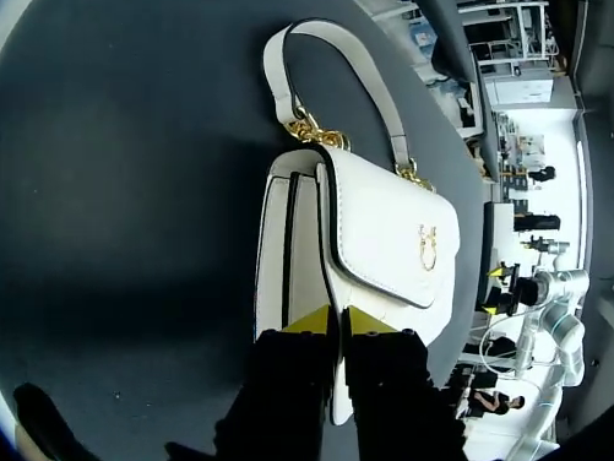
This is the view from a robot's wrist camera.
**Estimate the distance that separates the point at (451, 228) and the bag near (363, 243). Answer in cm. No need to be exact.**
12

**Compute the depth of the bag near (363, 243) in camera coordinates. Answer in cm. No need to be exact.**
12

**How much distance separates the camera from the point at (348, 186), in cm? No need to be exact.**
11

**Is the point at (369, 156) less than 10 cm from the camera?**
Nope.

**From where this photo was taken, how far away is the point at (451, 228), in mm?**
191

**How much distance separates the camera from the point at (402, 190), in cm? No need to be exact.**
15

